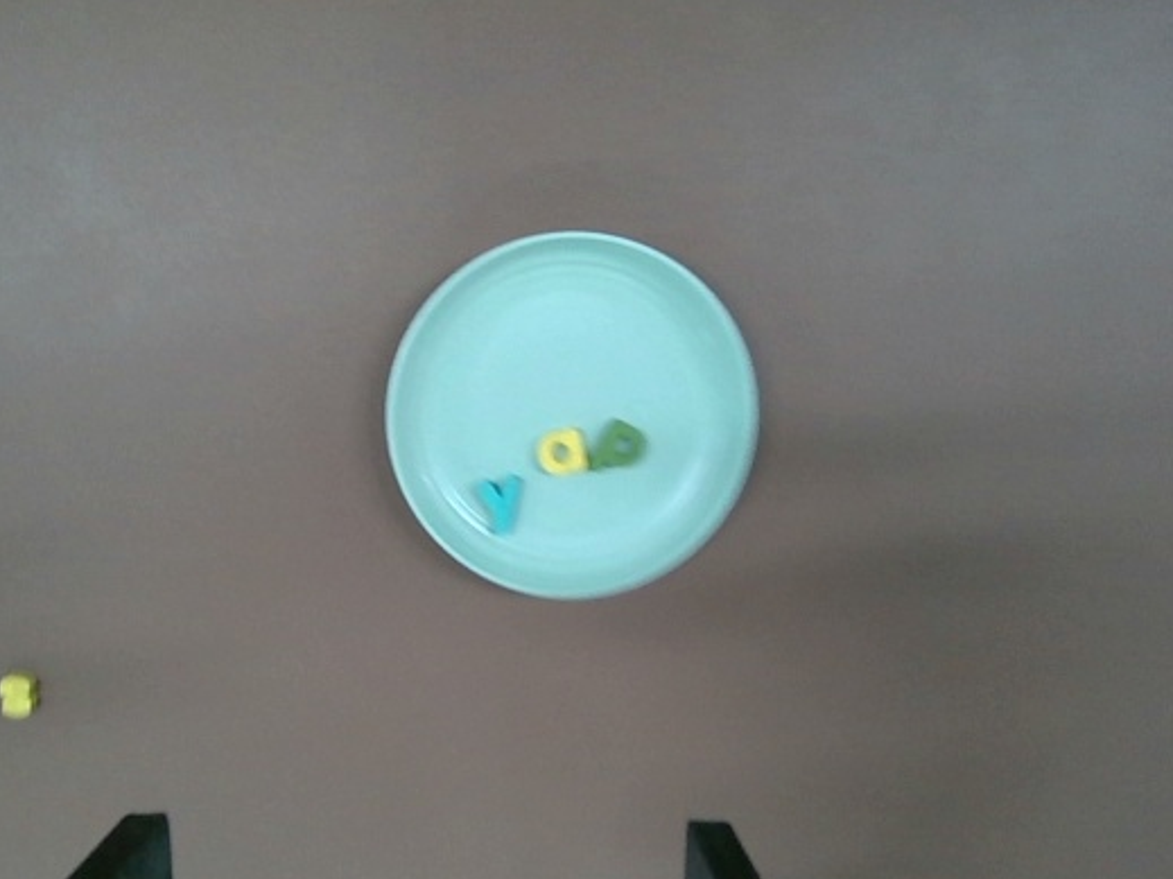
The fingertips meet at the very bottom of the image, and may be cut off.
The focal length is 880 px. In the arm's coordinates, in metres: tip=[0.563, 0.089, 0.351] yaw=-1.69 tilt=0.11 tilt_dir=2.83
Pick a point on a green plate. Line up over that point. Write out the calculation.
Green plate: pixel (534, 340)
Going straight down, the gripper lands at: (481, 490)
Gap right in the image ≈ 0.030 m
Gap up in the image ≈ 0.084 m
Image right, in the arm's axes = (cos(yaw), sin(yaw)) = (cos(-1.69), sin(-1.69)) = (-0.119, -0.993)
Image up, in the arm's axes = (-sin(yaw), cos(yaw)) = (0.993, -0.119)
Move = gap right × image right + gap up × image up = 0.030 × (-0.119, -0.993) + 0.084 × (0.993, -0.119) = (0.080, -0.040) m
Target = tip + move = (0.563, 0.089) + (0.080, -0.040) = (0.643, 0.049) m
Length of the move = √(0.080² + (-0.040)²) = 0.089 m
Lined up to begin with (within 0.02 m)? 0.089 ≥ 0.02, so no
